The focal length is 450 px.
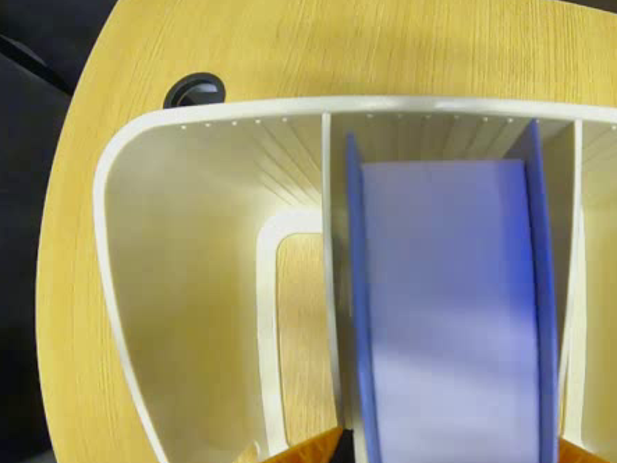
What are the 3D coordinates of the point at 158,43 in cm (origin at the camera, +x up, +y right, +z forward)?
(18.3, -14.3, 34.4)

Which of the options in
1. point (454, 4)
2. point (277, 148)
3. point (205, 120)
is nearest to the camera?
point (205, 120)

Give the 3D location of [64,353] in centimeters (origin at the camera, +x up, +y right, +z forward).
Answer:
(-11.0, -22.0, 33.0)

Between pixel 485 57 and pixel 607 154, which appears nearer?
pixel 607 154

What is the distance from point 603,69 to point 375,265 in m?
0.318

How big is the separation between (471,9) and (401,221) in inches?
11.79

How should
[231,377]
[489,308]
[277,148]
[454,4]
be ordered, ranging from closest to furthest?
[489,308]
[277,148]
[231,377]
[454,4]

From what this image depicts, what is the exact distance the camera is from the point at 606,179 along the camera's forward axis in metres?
0.177

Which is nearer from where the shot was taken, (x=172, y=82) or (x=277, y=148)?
(x=277, y=148)

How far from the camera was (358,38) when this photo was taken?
310 millimetres

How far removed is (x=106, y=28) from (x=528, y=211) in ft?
1.427

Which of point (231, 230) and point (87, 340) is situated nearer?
point (231, 230)

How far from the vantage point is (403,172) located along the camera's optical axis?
0.331 feet

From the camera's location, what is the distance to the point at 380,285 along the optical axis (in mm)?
100

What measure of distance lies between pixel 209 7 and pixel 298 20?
0.088 meters

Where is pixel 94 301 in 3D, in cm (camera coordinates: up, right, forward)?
(-6.0, -17.9, 32.8)

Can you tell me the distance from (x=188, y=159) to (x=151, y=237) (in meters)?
0.039

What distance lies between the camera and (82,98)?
0.353m

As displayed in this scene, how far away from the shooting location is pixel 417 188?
0.327 feet

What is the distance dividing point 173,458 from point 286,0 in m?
0.365

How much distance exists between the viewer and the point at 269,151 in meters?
0.172

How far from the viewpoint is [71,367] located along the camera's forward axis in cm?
32.8

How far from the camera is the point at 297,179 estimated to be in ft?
0.713
